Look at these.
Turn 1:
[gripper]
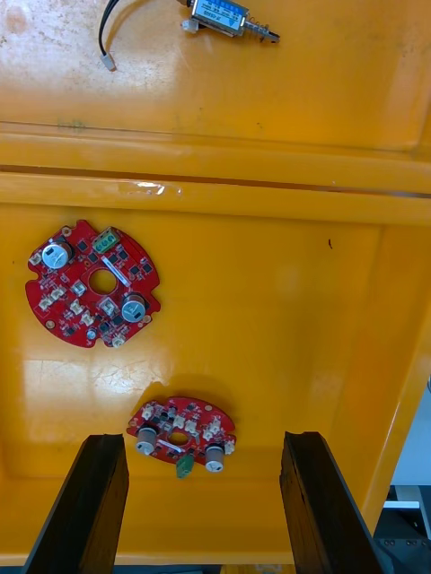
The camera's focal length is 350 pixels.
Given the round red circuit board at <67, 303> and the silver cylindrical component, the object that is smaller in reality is the silver cylindrical component.
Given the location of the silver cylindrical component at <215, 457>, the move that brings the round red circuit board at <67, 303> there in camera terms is 10.6 cm to the right, 13.7 cm down and 5.2 cm forward.
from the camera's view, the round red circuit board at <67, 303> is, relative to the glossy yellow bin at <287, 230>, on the left.
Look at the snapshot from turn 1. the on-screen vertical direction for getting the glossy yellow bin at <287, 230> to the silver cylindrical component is down
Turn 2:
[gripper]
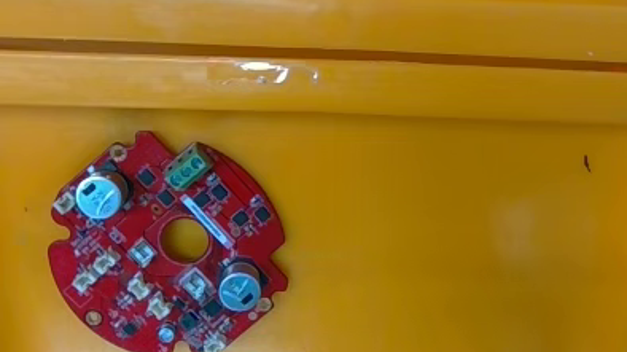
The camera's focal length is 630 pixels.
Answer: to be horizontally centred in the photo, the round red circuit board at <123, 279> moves right.
